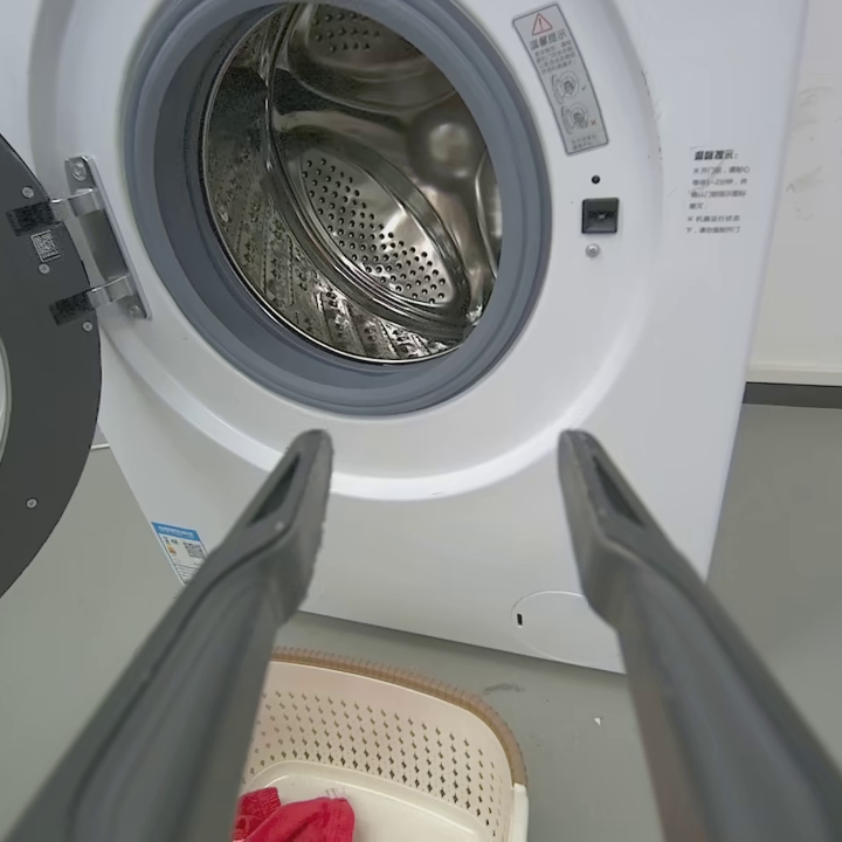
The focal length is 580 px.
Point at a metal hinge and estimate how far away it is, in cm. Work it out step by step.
Pixel: (82, 208)
Edges: (91, 160), (99, 309)
Apparent size = sqrt((99 - 91)^2 + (309 - 160)^2) = 149 px
Real size ≈ 12.1 cm
Distance from the camera = focal length * real size / apparent size = 580 * 12.1 / 149 = 47.1 cm
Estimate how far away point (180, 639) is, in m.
0.072
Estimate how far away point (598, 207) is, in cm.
36.7
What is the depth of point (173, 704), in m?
0.065
